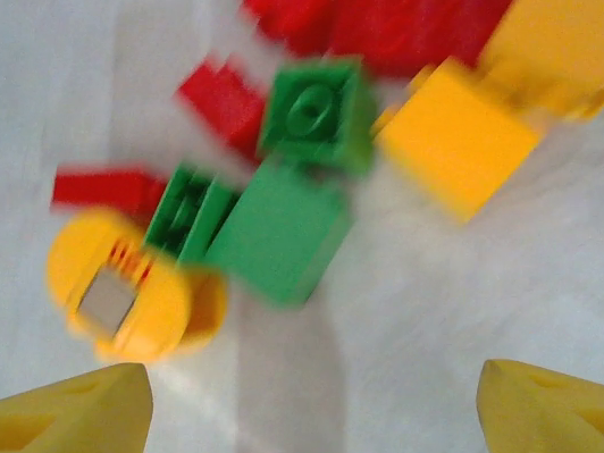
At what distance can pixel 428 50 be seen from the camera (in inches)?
5.94

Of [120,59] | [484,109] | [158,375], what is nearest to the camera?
[484,109]

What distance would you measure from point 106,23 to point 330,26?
0.393ft

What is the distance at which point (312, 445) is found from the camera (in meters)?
0.163

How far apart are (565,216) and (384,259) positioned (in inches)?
2.53

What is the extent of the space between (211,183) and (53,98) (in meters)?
0.127

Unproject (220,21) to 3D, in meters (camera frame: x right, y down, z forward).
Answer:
(-0.036, -0.092, 0.198)

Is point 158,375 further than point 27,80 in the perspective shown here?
No

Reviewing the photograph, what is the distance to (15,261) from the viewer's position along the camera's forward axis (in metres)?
0.207

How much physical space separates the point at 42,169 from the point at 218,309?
0.113 m

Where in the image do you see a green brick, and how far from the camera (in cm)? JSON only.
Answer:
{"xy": [282, 233], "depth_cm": 14.3}

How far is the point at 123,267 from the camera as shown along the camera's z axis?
0.511 feet

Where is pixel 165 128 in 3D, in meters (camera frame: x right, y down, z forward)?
(-0.061, -0.043, 0.197)

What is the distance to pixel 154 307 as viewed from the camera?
150 mm

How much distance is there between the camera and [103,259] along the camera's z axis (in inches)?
6.23

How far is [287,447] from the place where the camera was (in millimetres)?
165

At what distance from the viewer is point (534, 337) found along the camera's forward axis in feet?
0.493

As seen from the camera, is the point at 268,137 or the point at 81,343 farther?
the point at 81,343
